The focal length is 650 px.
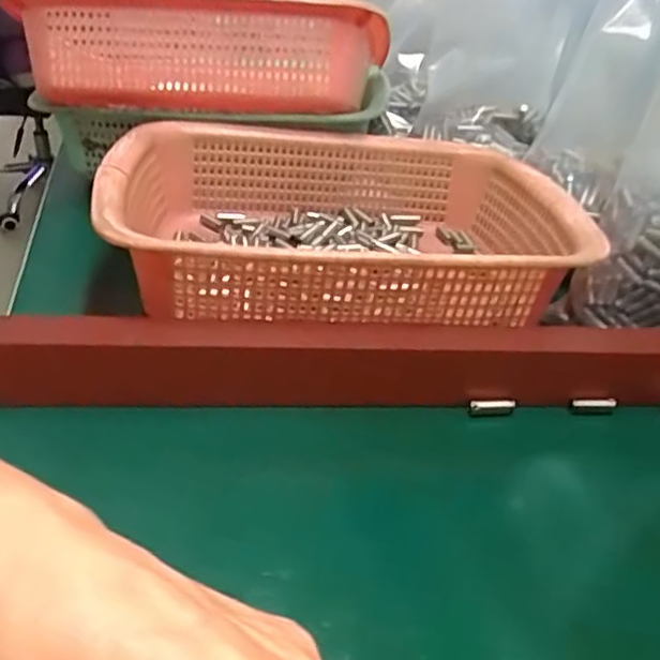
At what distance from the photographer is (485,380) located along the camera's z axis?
349mm

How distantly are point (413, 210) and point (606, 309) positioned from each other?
0.193m

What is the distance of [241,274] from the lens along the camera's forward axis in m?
0.340

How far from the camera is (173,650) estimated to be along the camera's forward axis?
14.4 cm

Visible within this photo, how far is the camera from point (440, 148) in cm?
52.3

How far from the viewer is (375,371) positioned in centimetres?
33.4

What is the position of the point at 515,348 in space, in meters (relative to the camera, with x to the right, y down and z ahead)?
(0.098, 0.010, 0.342)

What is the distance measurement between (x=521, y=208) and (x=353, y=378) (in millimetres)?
218

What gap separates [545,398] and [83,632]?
0.278 meters

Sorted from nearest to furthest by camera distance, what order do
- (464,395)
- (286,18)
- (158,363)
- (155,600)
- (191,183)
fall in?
1. (155,600)
2. (158,363)
3. (464,395)
4. (286,18)
5. (191,183)

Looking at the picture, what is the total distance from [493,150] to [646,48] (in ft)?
0.424

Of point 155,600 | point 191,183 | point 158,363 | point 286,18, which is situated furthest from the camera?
point 191,183

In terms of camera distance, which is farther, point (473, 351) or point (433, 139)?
point (433, 139)

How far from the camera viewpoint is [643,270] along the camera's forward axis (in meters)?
0.381

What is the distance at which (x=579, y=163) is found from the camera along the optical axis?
1.613ft

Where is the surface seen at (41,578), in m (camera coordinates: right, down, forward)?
(-0.067, 0.058, 0.152)

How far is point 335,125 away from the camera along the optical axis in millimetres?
508

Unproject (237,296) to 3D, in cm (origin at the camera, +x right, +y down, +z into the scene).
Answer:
(-5.0, -1.8, 35.3)

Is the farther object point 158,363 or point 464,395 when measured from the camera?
point 464,395

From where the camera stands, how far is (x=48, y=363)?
0.309 m

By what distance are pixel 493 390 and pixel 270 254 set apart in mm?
140

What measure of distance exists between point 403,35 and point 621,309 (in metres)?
0.509

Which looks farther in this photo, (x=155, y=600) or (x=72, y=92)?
(x=72, y=92)
